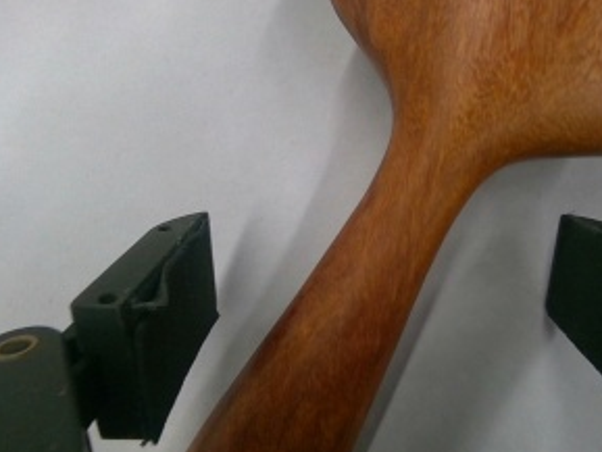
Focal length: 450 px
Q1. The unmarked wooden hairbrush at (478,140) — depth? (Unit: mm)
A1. Looks like 81 mm.

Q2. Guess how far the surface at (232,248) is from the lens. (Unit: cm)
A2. 12.0 cm, roughly.

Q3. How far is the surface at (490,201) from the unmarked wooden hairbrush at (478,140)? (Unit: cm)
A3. Around 3.5 cm, point to point.

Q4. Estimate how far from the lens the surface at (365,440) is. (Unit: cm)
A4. Around 10.7 cm.

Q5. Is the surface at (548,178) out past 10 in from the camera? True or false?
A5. false

